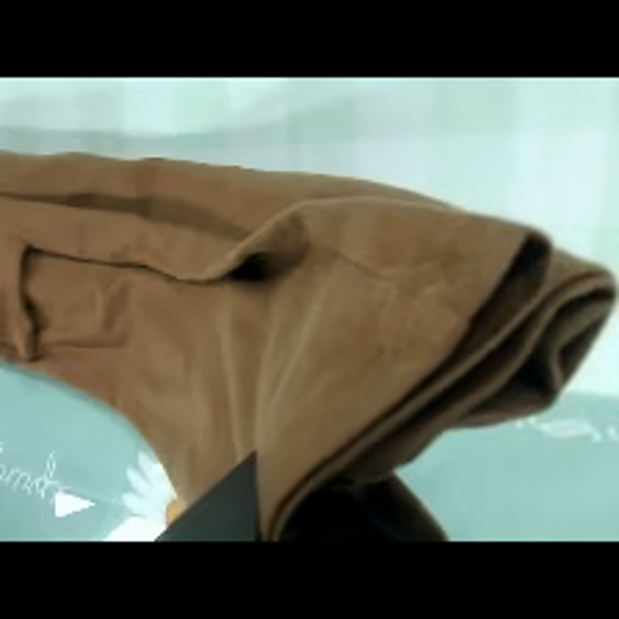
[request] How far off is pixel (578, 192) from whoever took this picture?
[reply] 11.7 inches.
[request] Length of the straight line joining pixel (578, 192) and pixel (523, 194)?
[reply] 0.9 inches.
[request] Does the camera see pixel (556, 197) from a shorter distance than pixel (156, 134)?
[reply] Yep.
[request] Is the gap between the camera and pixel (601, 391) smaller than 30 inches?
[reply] Yep.
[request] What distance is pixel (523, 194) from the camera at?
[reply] 12.1 inches.
